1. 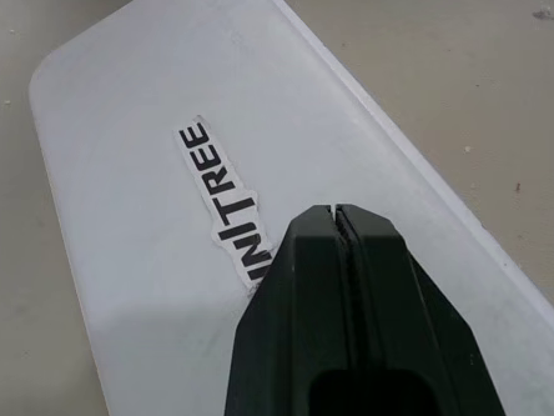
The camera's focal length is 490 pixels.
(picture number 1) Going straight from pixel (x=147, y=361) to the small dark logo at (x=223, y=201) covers 39mm.
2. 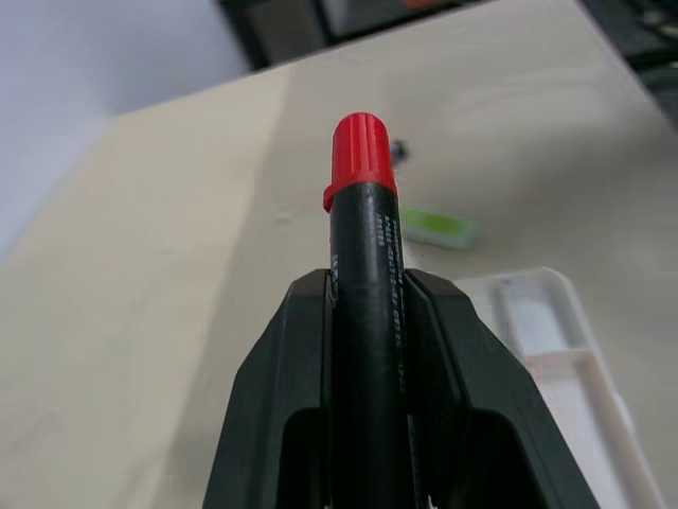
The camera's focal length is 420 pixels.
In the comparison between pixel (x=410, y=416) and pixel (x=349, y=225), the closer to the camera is pixel (x=410, y=416).
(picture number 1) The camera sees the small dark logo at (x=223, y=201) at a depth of 116mm.
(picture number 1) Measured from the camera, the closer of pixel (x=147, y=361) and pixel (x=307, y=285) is pixel (x=307, y=285).
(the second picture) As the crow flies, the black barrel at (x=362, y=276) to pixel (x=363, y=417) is 29mm.
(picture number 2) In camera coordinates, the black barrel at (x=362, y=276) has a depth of 89mm.
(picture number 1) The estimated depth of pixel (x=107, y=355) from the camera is 114mm.
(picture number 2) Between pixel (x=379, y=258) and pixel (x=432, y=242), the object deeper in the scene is pixel (x=432, y=242).
